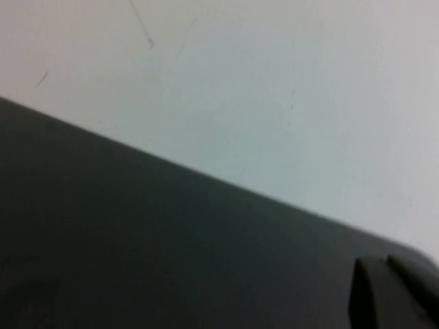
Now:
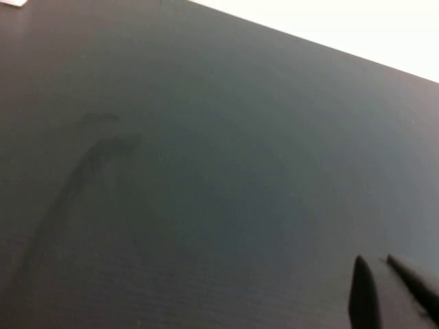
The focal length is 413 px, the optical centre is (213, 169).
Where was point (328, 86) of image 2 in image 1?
[249, 222]
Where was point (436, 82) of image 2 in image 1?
[344, 217]
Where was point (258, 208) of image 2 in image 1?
out of view
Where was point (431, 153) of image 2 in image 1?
[341, 288]
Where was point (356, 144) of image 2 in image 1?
[273, 281]
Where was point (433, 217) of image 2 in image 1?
out of view
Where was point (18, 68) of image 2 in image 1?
out of view
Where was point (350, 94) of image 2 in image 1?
[269, 230]
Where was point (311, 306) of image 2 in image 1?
out of view
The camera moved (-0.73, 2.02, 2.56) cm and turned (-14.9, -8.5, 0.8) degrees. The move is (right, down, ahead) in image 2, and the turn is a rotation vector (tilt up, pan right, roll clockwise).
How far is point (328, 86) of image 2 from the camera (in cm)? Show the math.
In image 1: (249, 222)
Lens distortion: small
Corrected for the turn = (249, 222) rotated by (14.9, 8.5, -0.8) degrees = (312, 113)
Disparity in y = 113 - 86 = 27 px
Pixels from centre = 113 - 169 = -56 px
Depth = (focal length * move down - pixels from centre * move ahead) / disparity = (413 * 2.02 - (-56) * 2.56) / 27 = (834.26 - (-143.36)) / 27 = 977.62 / 27 = 36.2 cm
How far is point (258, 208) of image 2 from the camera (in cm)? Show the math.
In image 1: out of view, so can't triangulate
Depth by eye ≈ 22.9 cm
